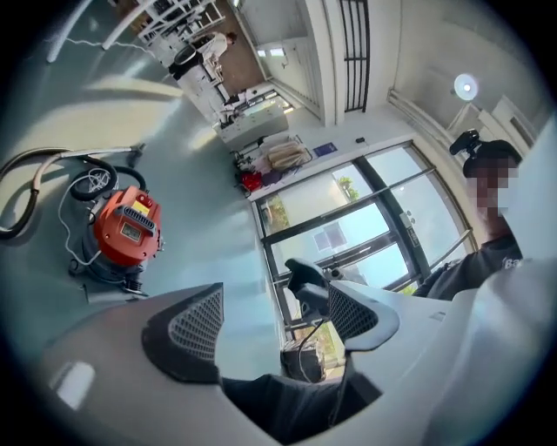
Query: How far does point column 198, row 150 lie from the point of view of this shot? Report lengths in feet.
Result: 4.9 feet
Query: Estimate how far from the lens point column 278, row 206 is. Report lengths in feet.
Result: 8.9 feet
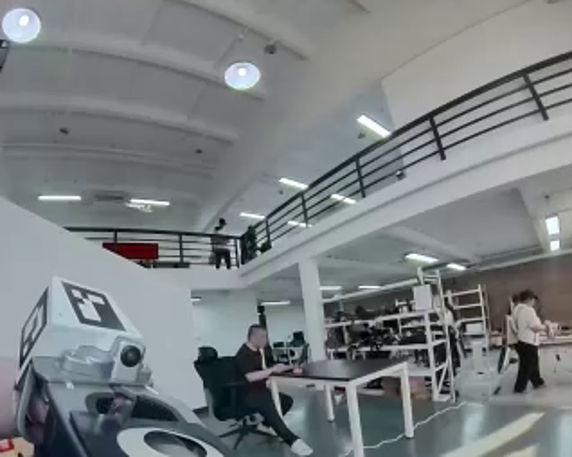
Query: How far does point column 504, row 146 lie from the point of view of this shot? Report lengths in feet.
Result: 7.6 feet
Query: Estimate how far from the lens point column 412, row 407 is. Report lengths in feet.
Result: 7.9 feet
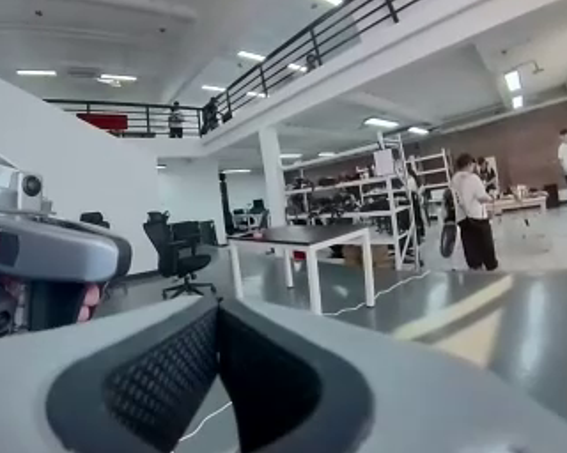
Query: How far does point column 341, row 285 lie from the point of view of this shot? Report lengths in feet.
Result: 10.0 feet
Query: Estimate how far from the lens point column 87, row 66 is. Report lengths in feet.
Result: 17.0 feet
